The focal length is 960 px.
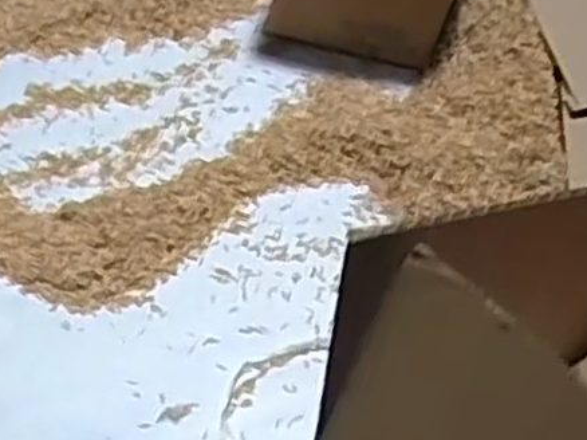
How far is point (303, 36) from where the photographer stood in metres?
0.840

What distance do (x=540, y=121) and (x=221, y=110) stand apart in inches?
9.92

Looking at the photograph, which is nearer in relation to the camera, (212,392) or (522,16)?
(212,392)

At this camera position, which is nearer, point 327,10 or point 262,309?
point 262,309

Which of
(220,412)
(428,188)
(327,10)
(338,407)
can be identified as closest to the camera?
(338,407)

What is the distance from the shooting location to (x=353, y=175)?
74.5cm

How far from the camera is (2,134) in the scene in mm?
742

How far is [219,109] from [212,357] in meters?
0.241

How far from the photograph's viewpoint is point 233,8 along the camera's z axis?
2.875ft

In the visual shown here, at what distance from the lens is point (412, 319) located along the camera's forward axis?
314 millimetres

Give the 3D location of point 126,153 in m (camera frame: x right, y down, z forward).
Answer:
(-0.130, -0.052, 0.741)

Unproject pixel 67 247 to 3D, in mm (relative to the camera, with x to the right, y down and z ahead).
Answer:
(-158, 19, 663)

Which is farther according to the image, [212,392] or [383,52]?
[383,52]

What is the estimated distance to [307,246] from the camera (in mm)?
696

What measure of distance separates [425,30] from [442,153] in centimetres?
13.6

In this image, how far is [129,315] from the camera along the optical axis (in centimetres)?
64.4

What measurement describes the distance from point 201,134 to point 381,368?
469 millimetres

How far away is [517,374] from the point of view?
27.8 centimetres

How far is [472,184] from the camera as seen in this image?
28.36 inches

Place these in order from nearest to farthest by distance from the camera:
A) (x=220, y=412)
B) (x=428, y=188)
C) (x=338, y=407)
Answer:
(x=338, y=407)
(x=220, y=412)
(x=428, y=188)

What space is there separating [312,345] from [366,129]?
20.3cm

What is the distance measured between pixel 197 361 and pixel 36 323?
0.368 feet

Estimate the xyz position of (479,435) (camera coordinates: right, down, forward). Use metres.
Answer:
(0.055, 0.064, 0.291)
